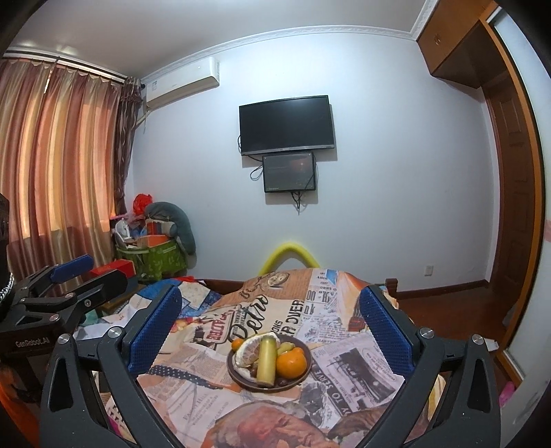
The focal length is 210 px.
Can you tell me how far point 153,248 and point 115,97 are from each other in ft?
5.673

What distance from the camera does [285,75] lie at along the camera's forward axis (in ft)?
4.844

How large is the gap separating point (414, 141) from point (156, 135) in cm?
242.7

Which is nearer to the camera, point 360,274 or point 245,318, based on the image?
point 245,318

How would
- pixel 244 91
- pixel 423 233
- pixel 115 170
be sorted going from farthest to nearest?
pixel 115 170 → pixel 244 91 → pixel 423 233

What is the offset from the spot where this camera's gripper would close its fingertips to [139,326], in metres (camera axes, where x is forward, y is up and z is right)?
(-0.057, -0.005, -0.056)

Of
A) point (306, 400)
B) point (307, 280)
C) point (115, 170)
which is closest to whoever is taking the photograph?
point (306, 400)

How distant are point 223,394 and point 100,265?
1.797 meters

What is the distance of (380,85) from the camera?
130.4 centimetres

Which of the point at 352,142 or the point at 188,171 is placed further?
the point at 188,171

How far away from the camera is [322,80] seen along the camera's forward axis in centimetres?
141.8

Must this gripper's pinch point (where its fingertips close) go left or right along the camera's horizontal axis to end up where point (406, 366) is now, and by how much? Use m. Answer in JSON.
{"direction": "right", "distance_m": 0.055}

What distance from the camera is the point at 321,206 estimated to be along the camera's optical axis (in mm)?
1615

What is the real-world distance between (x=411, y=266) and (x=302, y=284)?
1.298 meters

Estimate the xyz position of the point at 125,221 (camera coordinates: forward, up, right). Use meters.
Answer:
(1.772, 0.076, -1.420)

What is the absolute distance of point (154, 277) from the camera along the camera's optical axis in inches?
60.70

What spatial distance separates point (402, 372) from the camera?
0.204 ft

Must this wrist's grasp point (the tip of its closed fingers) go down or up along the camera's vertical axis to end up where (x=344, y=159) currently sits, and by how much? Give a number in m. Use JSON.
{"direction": "up", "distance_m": 0.570}

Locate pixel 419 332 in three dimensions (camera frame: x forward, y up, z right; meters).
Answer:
(0.068, -0.045, 0.066)

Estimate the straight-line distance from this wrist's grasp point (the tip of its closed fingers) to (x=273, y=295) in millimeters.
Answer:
670

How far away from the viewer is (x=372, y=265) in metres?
1.597

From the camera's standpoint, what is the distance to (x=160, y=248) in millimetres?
1635

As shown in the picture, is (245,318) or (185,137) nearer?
(245,318)

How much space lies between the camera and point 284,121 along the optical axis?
1488 millimetres

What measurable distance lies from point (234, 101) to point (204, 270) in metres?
1.593

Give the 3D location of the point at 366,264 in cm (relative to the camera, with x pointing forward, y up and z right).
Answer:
(160.8, -29.2, 79.9)

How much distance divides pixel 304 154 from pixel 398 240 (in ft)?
3.352
